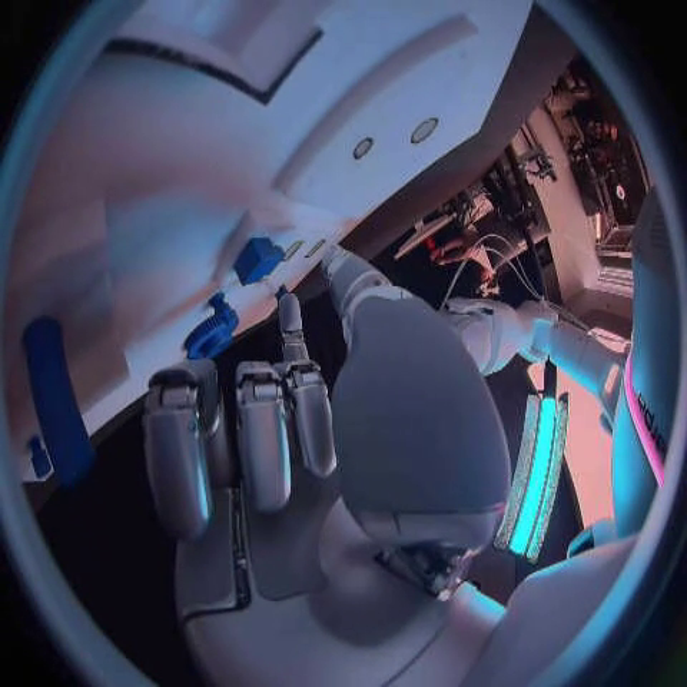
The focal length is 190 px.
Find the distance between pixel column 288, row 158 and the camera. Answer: The picture puts pixel column 288, row 158 at a depth of 0.070 meters.
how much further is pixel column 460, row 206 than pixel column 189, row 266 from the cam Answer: Seen from the camera, pixel column 460, row 206 lies further off than pixel column 189, row 266 by about 0.959 meters.
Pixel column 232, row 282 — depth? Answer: From the look of it, pixel column 232, row 282 is 0.136 meters from the camera.
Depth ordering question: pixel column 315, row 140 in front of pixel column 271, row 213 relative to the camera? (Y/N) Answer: Y.
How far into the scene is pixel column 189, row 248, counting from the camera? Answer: In camera coordinates, pixel column 189, row 248 has a depth of 0.073 meters.
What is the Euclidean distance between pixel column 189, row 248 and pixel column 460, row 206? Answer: Taking depth into account, pixel column 189, row 248 and pixel column 460, row 206 are 1.511 meters apart.
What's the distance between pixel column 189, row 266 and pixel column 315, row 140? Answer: Taking depth into account, pixel column 189, row 266 and pixel column 315, row 140 are 0.082 meters apart.
